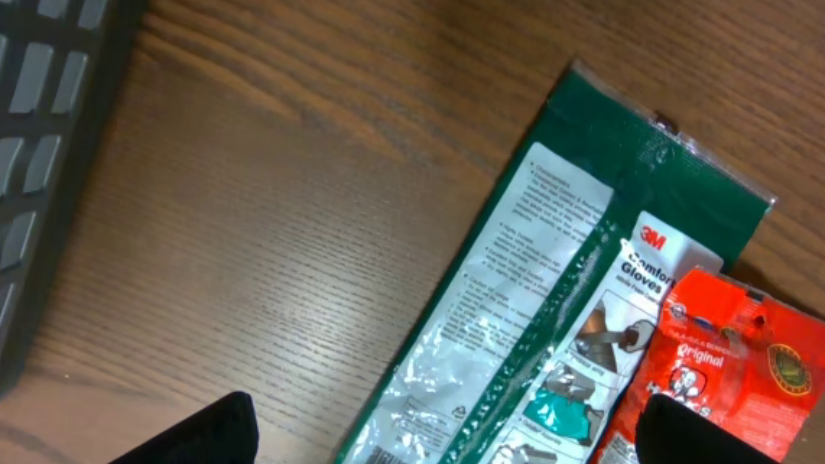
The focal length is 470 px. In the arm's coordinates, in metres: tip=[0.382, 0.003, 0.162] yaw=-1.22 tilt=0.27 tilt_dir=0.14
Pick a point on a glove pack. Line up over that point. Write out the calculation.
Glove pack: at (541, 340)
Spot straight below the gripper: (424, 255)
Gap right in the picture ≈ 0.064 m
Gap up in the picture ≈ -0.045 m
Picture right, in the arm's axes = (cos(yaw), sin(yaw)) = (cos(-1.22), sin(-1.22)) = (0.344, -0.939)
Picture up, in the arm's axes = (-sin(yaw), cos(yaw)) = (0.939, 0.344)
Move = gap right × picture right + gap up × picture up = 0.064 × (0.344, -0.939) + (-0.045) × (0.939, 0.344) = (-0.020, -0.076) m
Goal = tip + move = (0.382, 0.003) + (-0.020, -0.076) = (0.362, -0.073) m
Distance to move = √((-0.020)² + (-0.076)²) = 0.079 m
Lined up to begin with (within 0.02 m)? 0.079 ≥ 0.02, so no
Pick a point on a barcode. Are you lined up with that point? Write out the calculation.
Barcode: at (390, 463)
Spot straight below the gripper: (424, 255)
Gap right in the picture ≈ -0.021 m
Gap up in the picture ≈ -0.123 m
Picture right, in the arm's axes = (cos(yaw), sin(yaw)) = (cos(-1.22), sin(-1.22)) = (0.344, -0.939)
Picture up, in the arm's axes = (-sin(yaw), cos(yaw)) = (0.939, 0.344)
Move = gap right × picture right + gap up × picture up = -0.021 × (0.344, -0.939) + (-0.123) × (0.939, 0.344) = (-0.123, -0.023) m
Goal = tip + move = (0.382, 0.003) + (-0.123, -0.023) = (0.259, -0.020) m
Distance to move = √((-0.123)² + (-0.023)²) = 0.125 m
Lined up (within 0.02 m)? 0.125 ≥ 0.02, so no
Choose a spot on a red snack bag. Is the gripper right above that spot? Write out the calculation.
Red snack bag: at (715, 398)
Spot straight below the gripper: (424, 255)
Gap right in the picture ≈ 0.155 m
Gap up in the picture ≈ -0.071 m
Picture right, in the arm's axes = (cos(yaw), sin(yaw)) = (cos(-1.22), sin(-1.22)) = (0.344, -0.939)
Picture up, in the arm's axes = (-sin(yaw), cos(yaw)) = (0.939, 0.344)
Move = gap right × picture right + gap up × picture up = 0.155 × (0.344, -0.939) + (-0.071) × (0.939, 0.344) = (-0.013, -0.170) m
Goal = tip + move = (0.382, 0.003) + (-0.013, -0.170) = (0.369, -0.167) m
Distance to move = √((-0.013)² + (-0.170)²) = 0.170 m
Lined up (within 0.02 m)? 0.170 ≥ 0.02, so no
